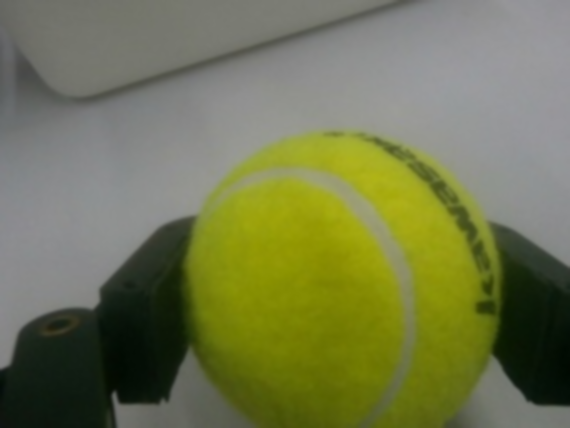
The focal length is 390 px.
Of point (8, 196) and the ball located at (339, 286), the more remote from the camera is point (8, 196).
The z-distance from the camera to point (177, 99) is 19.8 cm.
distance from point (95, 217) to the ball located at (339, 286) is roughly 12.9 cm
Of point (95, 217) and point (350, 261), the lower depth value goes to point (350, 261).
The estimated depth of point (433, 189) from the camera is 6.5 cm.
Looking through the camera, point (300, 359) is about 6.3 cm away.
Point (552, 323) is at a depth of 6.5 cm.
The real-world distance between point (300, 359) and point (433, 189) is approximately 3.6 cm.
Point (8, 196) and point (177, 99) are 8.7 cm apart.
